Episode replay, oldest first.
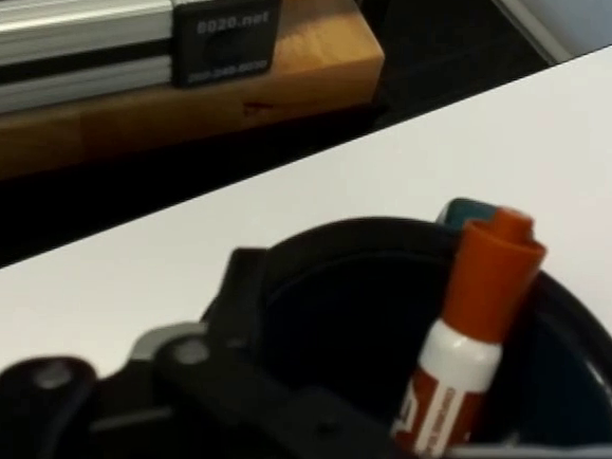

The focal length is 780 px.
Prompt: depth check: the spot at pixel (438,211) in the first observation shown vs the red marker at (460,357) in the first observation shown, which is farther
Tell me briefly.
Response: The farther one is the spot at pixel (438,211) in the first observation shown.

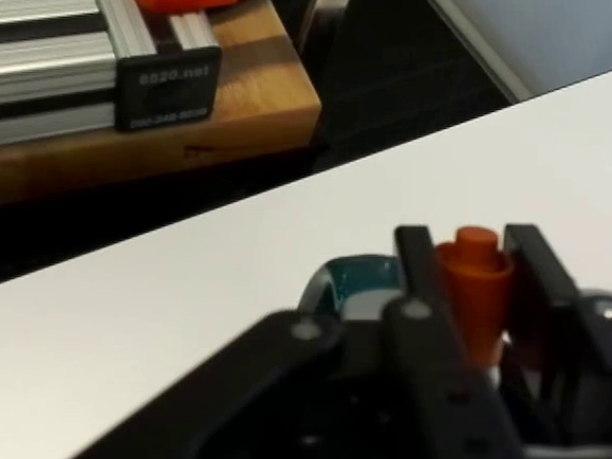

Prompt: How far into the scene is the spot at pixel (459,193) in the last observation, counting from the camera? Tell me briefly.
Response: Close to 34.7 cm.

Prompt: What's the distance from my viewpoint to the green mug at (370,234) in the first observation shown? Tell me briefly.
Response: That's 18.2 cm.

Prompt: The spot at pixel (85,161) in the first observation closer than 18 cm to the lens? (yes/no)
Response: No

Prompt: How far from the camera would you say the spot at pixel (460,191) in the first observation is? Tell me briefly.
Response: I'd estimate 30.6 cm.

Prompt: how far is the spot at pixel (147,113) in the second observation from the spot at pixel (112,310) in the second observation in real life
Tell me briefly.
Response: Best guess: 7.3 cm.

